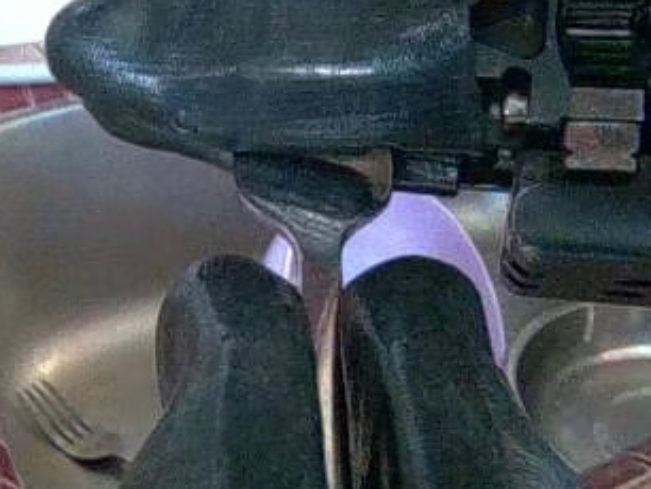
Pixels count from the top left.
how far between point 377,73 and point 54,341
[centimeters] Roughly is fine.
My estimate is 35 cm.
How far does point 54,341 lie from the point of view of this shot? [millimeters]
It's about 426 mm away.
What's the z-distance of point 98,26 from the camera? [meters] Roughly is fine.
Depth: 0.13 m.
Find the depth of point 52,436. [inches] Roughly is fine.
About 16 in from the camera.
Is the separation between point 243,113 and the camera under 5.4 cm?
No.
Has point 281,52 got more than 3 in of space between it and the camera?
Yes.
